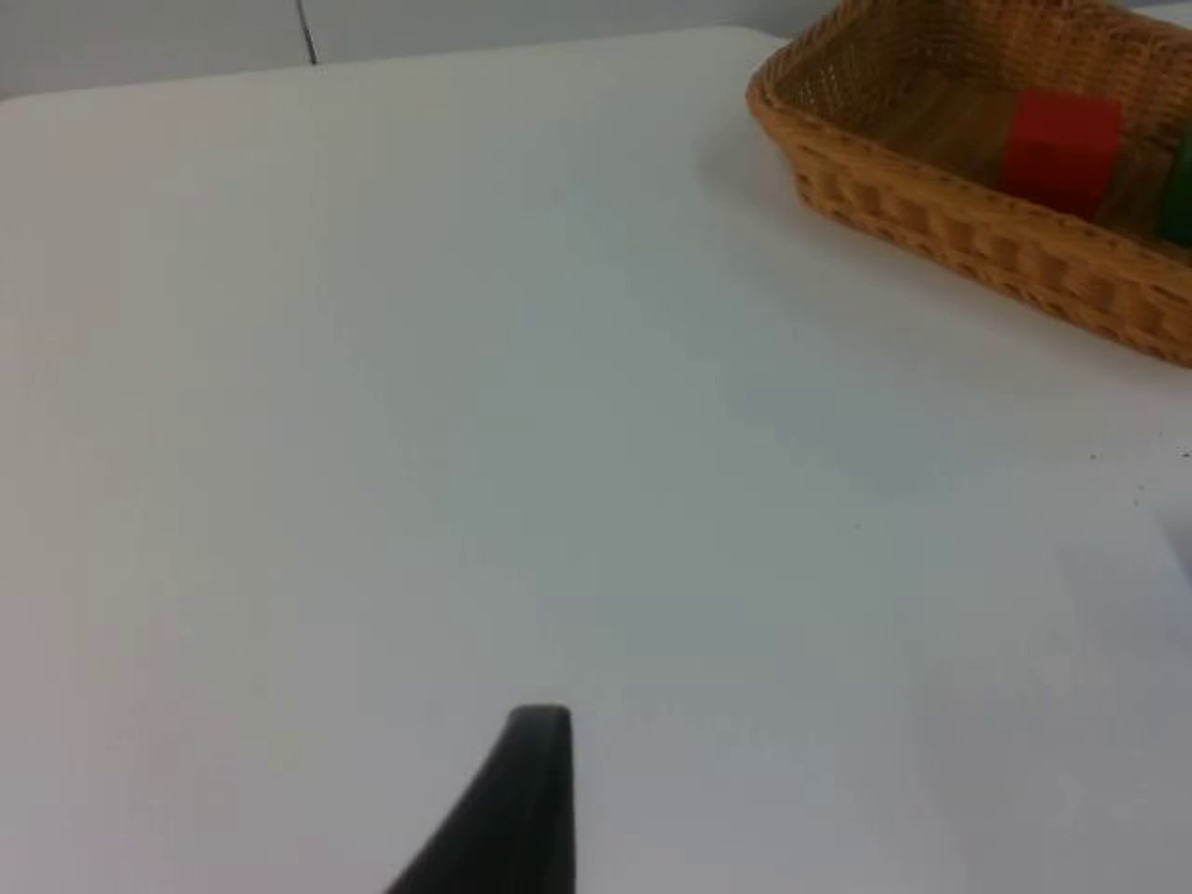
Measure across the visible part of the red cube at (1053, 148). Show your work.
Real span ≈ 4.9 cm
Edge pixels: (1010, 139), (1114, 162)
Span in the image = √((1114 - 1010)² + (162 - 139)²) = 107 px
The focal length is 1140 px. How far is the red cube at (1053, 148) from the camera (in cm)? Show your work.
Distance from the camera = focal length · real span / span in the image = 1140 · 4.9 / 107 = 52.2 cm
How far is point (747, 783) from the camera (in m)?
0.414
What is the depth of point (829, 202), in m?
0.602
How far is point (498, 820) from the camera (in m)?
0.089
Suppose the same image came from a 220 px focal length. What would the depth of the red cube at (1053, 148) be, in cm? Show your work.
Distance from the camera = focal length · real span / span in the image = 220 · 4.9 / 107 = 10.1 cm
